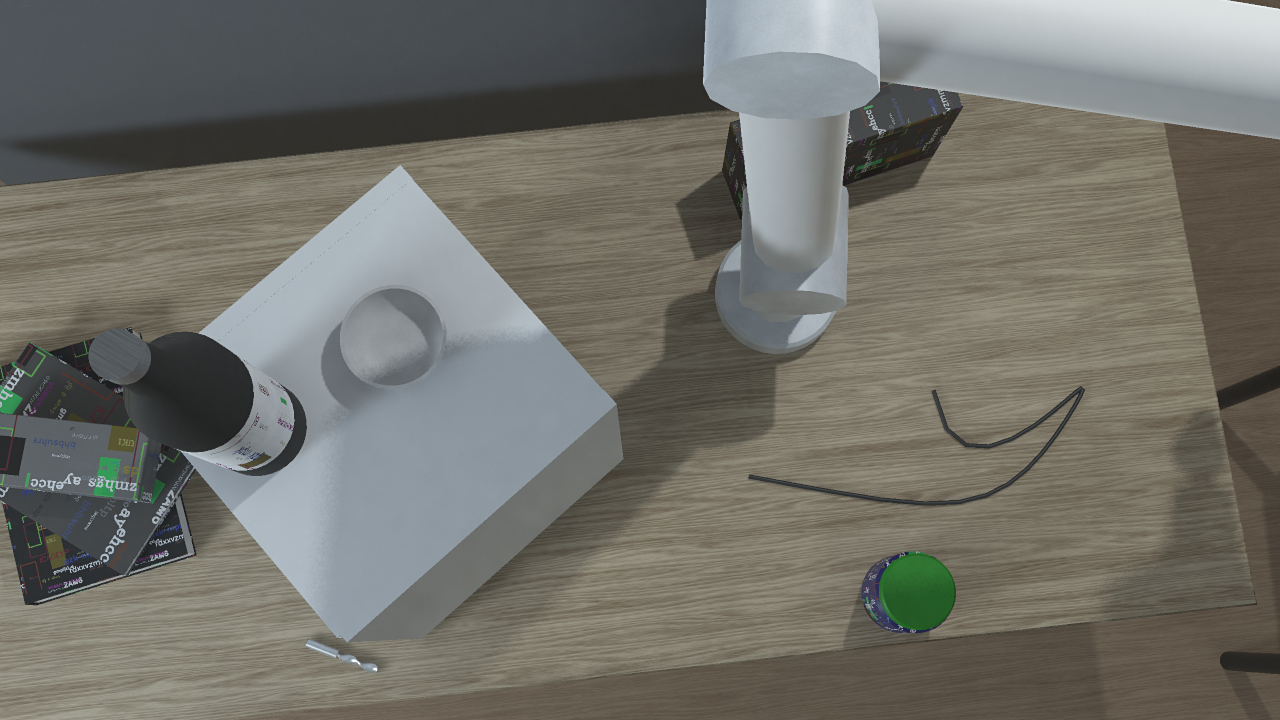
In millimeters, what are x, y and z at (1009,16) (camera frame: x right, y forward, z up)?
(208, 772, 193)

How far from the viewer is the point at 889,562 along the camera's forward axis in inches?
52.57

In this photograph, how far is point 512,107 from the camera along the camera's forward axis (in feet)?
5.381

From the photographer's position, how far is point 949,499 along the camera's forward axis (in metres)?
1.436

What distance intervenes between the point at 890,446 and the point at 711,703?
734 millimetres

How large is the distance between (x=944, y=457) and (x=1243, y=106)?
678 millimetres

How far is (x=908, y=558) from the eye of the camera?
1.318m

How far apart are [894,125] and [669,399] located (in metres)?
0.365

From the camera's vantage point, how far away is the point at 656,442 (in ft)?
4.752

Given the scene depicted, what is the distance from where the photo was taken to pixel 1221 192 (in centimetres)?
217.7

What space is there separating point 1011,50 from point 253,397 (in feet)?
1.767

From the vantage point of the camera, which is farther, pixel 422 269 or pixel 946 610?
pixel 946 610

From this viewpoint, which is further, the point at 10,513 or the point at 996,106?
the point at 996,106

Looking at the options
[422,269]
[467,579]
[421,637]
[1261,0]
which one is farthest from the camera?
[1261,0]

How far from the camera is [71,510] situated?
1.395 metres

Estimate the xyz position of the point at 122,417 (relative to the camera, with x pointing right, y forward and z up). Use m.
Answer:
(-0.532, 1.413, -0.059)

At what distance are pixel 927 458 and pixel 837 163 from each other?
0.535 meters

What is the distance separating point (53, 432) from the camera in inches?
53.94

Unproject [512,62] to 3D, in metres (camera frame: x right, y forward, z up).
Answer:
(-0.140, 1.513, 0.328)

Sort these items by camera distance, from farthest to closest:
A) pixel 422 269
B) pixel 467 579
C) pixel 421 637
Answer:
1. pixel 421 637
2. pixel 467 579
3. pixel 422 269

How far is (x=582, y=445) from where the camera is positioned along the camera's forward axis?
1134mm

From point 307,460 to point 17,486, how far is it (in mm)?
455

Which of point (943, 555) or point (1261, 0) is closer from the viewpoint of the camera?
point (943, 555)
